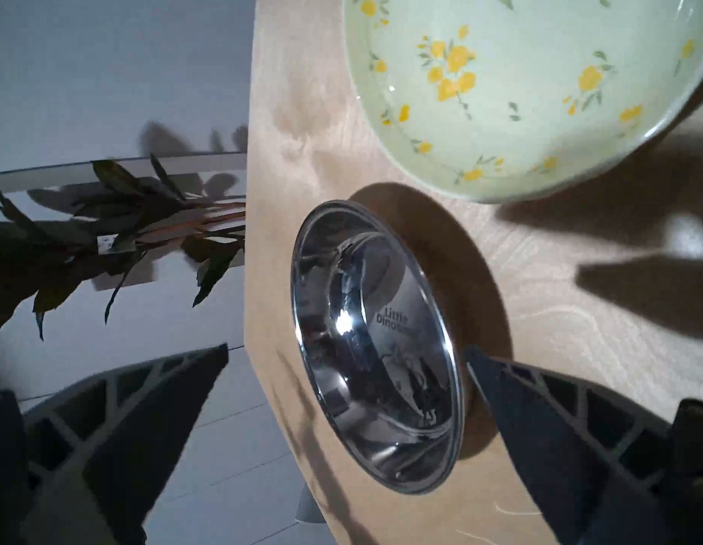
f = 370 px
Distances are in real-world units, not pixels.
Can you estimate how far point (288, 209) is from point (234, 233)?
My estimate is 46.2 inches.

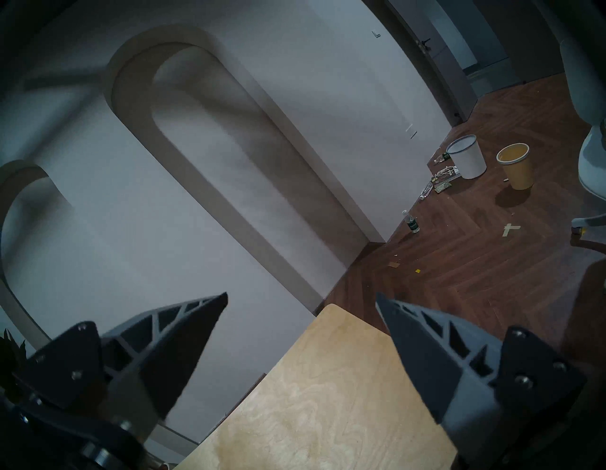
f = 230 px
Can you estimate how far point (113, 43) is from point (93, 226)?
My estimate is 43.5 inches.

